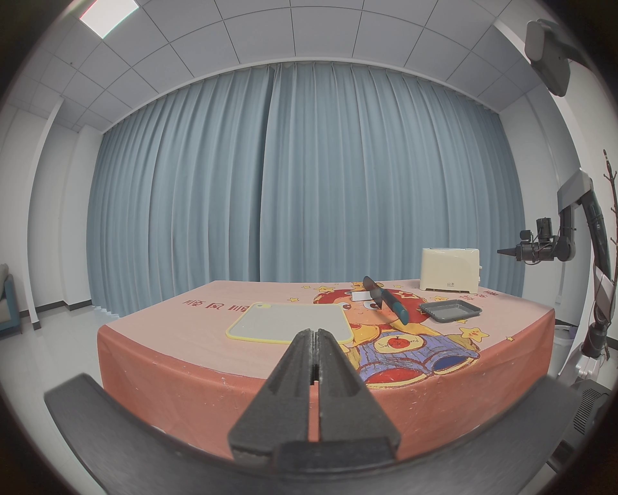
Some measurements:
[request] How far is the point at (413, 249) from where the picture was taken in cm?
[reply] 124 cm
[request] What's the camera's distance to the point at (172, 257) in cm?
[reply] 125 cm
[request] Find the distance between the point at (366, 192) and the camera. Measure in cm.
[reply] 123 cm
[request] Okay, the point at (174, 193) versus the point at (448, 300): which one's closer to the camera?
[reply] The point at (448, 300)
